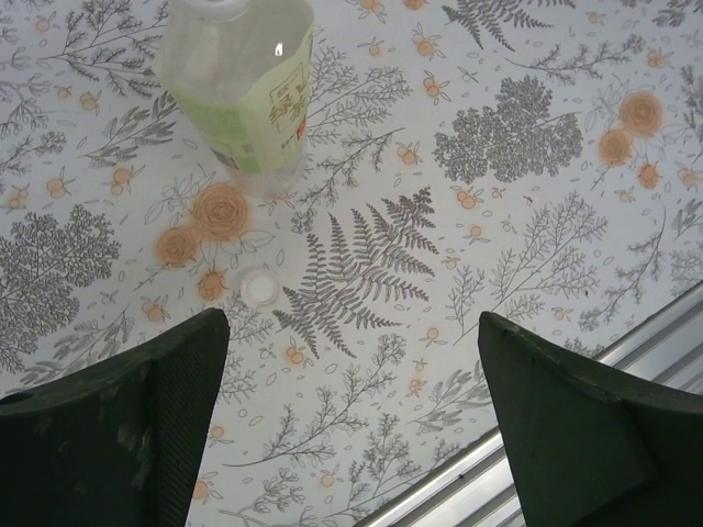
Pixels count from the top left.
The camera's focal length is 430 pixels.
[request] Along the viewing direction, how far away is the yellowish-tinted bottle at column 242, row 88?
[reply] Roughly 6.4 in
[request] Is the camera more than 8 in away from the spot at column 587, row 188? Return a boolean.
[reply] True
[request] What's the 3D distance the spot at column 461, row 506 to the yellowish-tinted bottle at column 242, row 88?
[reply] Roughly 13.0 in
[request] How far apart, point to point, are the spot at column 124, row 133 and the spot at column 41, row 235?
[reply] Roughly 3.8 in
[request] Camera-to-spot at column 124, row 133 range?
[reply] Roughly 12.8 in
